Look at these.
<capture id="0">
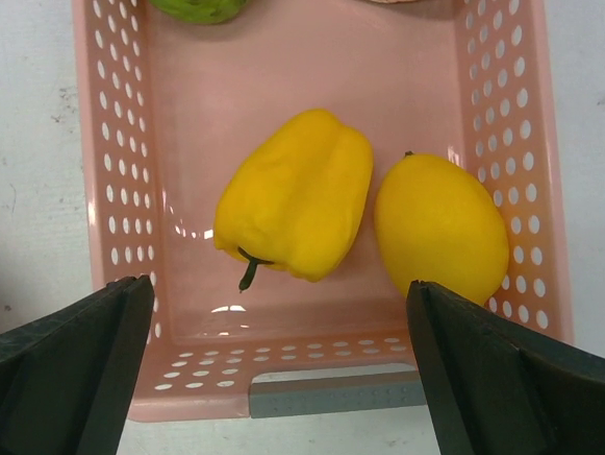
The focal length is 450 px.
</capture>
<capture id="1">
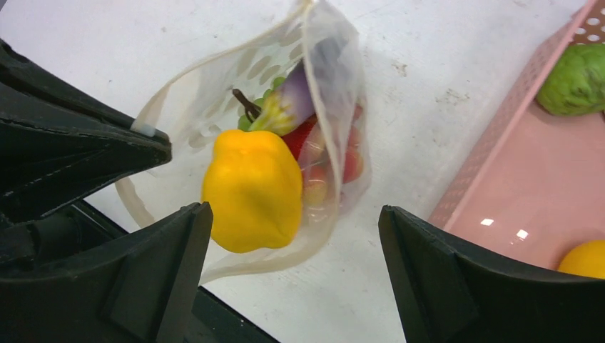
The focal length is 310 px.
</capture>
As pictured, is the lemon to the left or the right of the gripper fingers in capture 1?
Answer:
right
